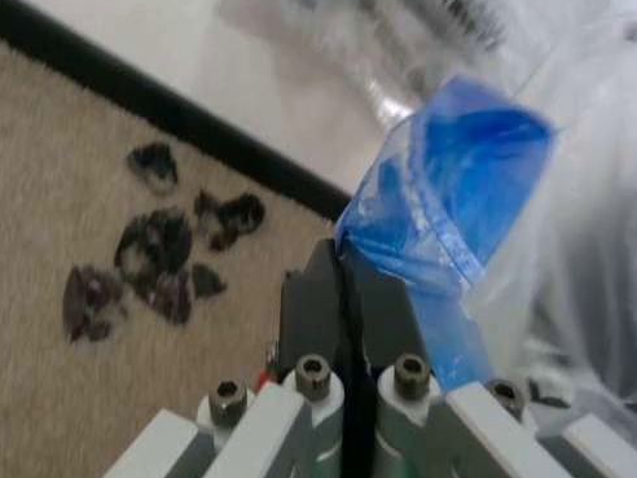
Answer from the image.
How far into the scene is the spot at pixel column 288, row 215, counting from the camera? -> Approximately 0.620 m
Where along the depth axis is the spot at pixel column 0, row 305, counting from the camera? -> Approximately 0.355 m
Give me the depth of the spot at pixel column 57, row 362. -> Approximately 0.364 m
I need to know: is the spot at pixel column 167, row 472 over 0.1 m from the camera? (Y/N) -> N
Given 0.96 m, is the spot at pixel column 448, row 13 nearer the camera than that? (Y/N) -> Y
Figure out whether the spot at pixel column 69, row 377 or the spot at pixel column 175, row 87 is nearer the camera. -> The spot at pixel column 69, row 377
